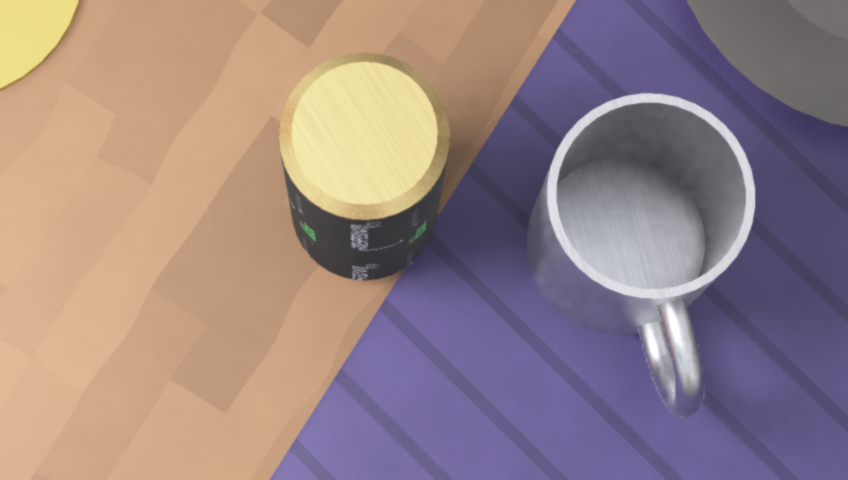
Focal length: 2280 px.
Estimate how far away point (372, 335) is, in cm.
82.8
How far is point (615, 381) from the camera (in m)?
0.827
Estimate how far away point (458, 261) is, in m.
0.833
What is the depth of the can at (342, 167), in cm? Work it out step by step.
Physical span ≈ 5.0 cm
Endpoints: (283, 167), (445, 167)
Span in pixels = 445 - 283 = 162 px
Depth = focal length * physical span / span in pixels = 2280 * 5.0 / 162 = 70.4 cm
